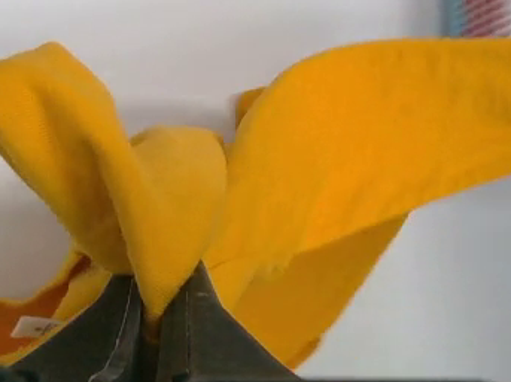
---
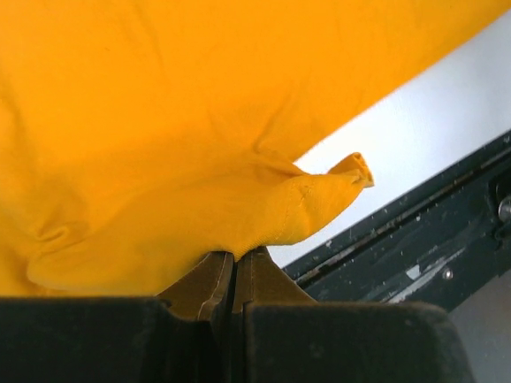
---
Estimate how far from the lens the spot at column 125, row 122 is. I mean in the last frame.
I'd estimate 22 cm.
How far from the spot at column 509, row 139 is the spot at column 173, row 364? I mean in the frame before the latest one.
Somewhere around 28 cm.
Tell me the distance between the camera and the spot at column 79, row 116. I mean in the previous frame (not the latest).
Its depth is about 13 cm.
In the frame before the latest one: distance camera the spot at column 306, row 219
Estimated at 25 cm.
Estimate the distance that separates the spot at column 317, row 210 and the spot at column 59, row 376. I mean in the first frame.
About 19 cm, straight-line.
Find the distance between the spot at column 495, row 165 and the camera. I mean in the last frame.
The spot at column 495, row 165 sits about 36 cm away.
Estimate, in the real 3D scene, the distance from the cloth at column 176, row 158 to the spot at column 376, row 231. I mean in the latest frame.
Just about 19 cm.
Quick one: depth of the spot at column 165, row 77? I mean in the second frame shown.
22 cm.
